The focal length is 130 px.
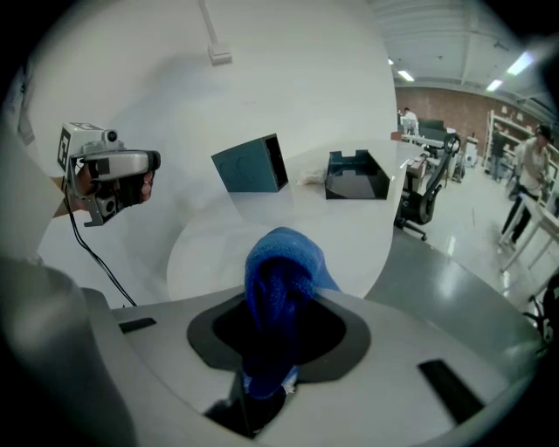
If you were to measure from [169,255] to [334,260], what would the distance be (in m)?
0.777

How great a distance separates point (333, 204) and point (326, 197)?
0.025m

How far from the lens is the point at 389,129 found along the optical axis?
1.060 meters

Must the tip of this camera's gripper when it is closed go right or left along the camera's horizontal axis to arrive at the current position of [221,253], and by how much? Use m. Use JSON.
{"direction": "left", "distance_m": 0.107}

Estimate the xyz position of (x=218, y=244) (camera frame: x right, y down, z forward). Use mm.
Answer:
(-130, 51, 261)

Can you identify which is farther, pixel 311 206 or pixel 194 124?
pixel 194 124

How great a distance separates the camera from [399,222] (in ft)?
3.387

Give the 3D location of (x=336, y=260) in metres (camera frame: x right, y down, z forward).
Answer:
(0.076, 0.054, 0.167)

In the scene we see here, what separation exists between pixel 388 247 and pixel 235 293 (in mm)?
196

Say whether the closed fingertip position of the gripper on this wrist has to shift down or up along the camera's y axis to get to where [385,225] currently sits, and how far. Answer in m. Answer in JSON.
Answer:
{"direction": "up", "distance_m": 0.045}

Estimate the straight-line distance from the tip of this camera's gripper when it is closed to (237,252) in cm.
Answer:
14.2

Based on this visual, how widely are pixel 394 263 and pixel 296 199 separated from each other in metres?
1.062

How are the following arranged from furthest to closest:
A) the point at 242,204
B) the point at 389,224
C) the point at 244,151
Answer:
the point at 242,204
the point at 244,151
the point at 389,224

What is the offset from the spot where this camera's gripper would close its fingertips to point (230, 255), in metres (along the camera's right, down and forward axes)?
(-0.085, 0.010, 0.123)

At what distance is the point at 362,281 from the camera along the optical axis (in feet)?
0.439

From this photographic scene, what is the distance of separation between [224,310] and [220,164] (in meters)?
0.456

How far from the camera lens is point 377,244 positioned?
16.3 cm

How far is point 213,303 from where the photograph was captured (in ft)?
0.225

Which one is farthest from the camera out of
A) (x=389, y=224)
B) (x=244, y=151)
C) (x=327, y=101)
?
(x=327, y=101)

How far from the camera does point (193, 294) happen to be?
0.178m

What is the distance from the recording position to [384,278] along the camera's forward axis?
0.766m

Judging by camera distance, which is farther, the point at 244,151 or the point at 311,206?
the point at 244,151

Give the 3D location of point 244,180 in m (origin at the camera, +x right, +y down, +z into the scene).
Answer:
(-0.116, -0.130, 0.404)

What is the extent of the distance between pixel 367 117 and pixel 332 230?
1276mm

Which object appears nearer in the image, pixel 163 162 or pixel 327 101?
pixel 163 162

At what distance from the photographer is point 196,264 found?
0.762 ft

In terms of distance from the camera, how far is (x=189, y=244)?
290mm
